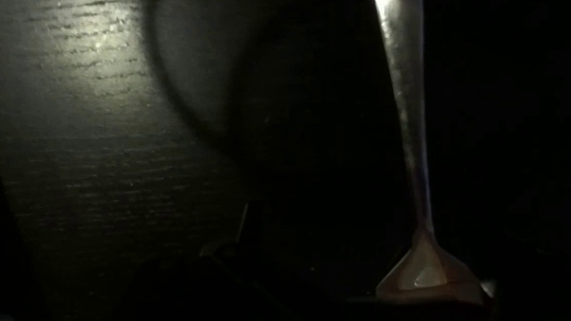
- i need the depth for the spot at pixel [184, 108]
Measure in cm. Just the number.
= 16.2
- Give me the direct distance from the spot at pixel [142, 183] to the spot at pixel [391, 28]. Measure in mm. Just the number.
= 129
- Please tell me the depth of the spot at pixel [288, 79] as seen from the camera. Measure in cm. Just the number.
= 15.5
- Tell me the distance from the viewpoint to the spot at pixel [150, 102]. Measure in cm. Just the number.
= 16.1
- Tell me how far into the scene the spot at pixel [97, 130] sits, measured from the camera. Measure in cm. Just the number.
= 16.7
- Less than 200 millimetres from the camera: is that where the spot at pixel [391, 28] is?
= yes
